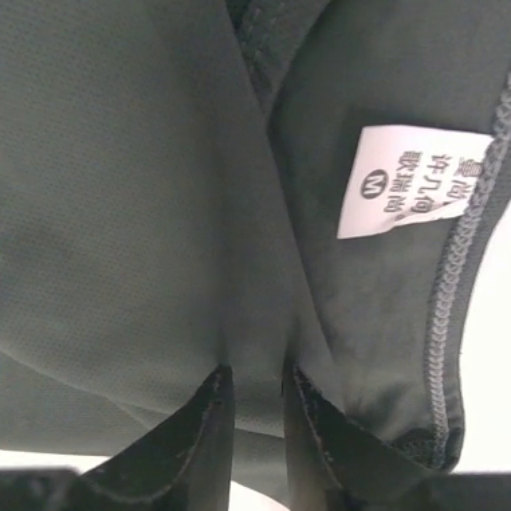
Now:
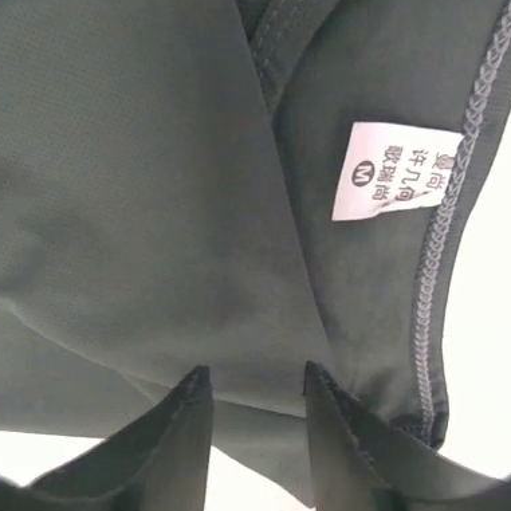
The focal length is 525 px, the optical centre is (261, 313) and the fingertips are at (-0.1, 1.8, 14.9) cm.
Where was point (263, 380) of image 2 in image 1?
[261, 401]
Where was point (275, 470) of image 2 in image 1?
[277, 490]
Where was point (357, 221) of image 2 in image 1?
[366, 237]
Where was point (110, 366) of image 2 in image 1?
[95, 392]
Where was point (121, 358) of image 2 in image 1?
[106, 383]
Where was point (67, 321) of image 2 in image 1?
[44, 345]
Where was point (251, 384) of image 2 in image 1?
[252, 408]
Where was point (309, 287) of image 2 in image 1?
[310, 303]
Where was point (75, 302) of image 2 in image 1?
[51, 325]
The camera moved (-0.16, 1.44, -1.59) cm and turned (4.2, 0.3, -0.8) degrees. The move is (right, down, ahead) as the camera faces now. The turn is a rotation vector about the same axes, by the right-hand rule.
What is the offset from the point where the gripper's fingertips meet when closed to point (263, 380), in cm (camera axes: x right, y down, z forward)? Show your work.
In image 1: (261, 401)
Lens distortion: small
Corrected for the turn = (261, 401) rotated by (-4.2, -0.3, 0.8) degrees = (257, 441)
Disparity in y = 441 - 380 = 61 px
Pixels from centre = 441 - 313 = 128 px
Depth = (focal length × move down - pixels from centre × move ahead) / disparity = (525 × 1.44 - 128 × (-1.59)) / 61 = (756 - (-203.52)) / 61 = 959.52 / 61 = 15.7 cm
Right of the camera = (x - centre x) × depth / focal length = (263 - 261) × 15.7 / 525 = 0.1 cm
Down from the camera = (y - centre y) × depth / focal length = (380 - 313) × 15.7 / 525 = 2.0 cm
Offset = (right, down, depth) - fingertips = (0.1, 2.0, 15.7) - (-0.1, 1.8, 14.9) = (0.2, 0.2, 0.8) cm
Between the fingers? yes
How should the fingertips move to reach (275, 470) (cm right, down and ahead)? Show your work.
In image 1: (277, 490)
Lens distortion: small
Corrected for the turn = (277, 490) rotated by (-4.2, -0.3, 0.8) degrees = (272, 534)
Disparity in y = 534 - 470 = 64 px
Pixels from centre = 534 - 313 = 221 px
Depth = (focal length × move down - pixels from centre × move ahead) / disparity = (525 × 1.44 - 221 × (-1.59)) / 64 = (756 - (-351.39)) / 64 = 1107.39 / 64 = 17.3 cm
Right of the camera = (x - centre x) × depth / focal length = (275 - 261) × 17.3 / 525 = 0.5 cm
Down from the camera = (y - centre y) × depth / focal length = (470 - 313) × 17.3 / 525 = 5.2 cm
Offset = (right, down, depth) - fingertips = (0.5, 5.2, 17.3) - (-0.1, 1.8, 14.9) = (0.6, 3.4, 2.4) cm
Between the fingers? no
